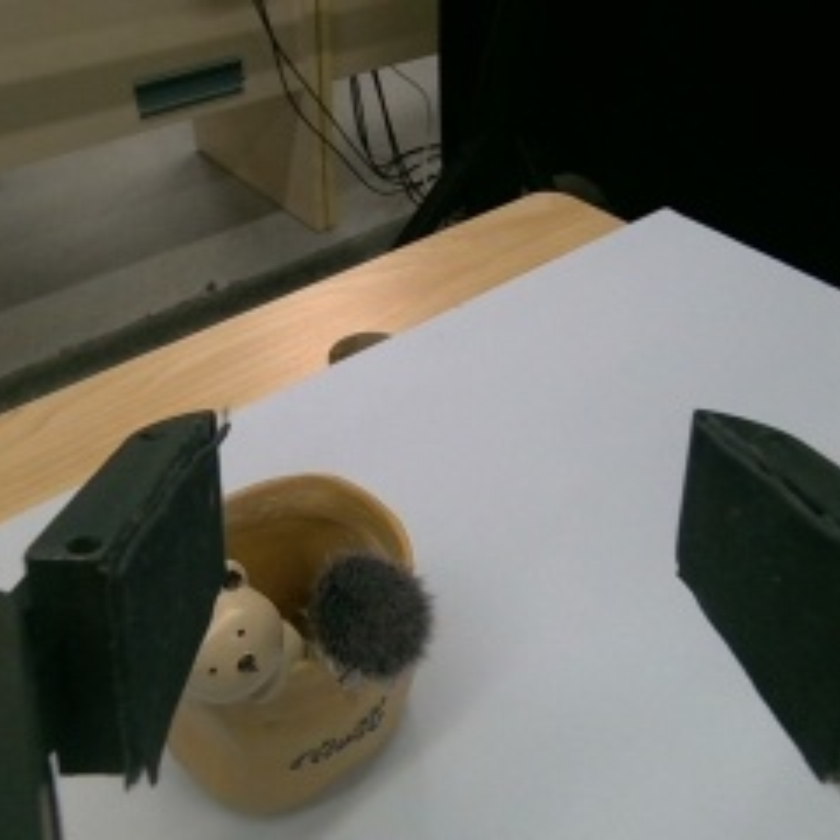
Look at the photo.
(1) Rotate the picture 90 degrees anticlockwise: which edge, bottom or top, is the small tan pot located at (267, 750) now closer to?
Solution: bottom
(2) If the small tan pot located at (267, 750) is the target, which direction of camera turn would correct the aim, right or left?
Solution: left
